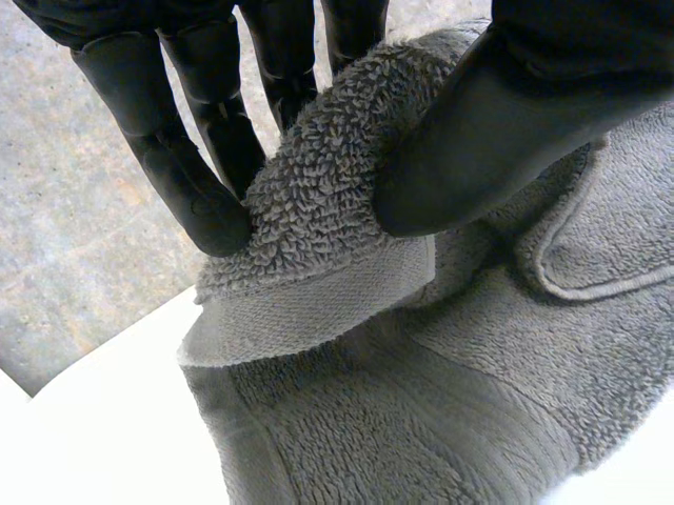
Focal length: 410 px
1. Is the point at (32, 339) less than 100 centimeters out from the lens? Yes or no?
yes
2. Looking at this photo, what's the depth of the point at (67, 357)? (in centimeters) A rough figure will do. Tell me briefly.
Along the camera's viewing axis, the point at (67, 357) is 55 centimeters out.
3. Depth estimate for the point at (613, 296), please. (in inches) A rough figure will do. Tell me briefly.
Looking through the camera, the point at (613, 296) is about 6 inches away.
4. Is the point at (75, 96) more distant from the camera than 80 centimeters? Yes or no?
no
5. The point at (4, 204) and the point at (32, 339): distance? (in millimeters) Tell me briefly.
The Euclidean distance from the point at (4, 204) to the point at (32, 339) measures 174 millimeters.
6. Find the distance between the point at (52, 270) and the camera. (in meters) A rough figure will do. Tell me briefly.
In camera coordinates, the point at (52, 270) has a depth of 0.52 meters.
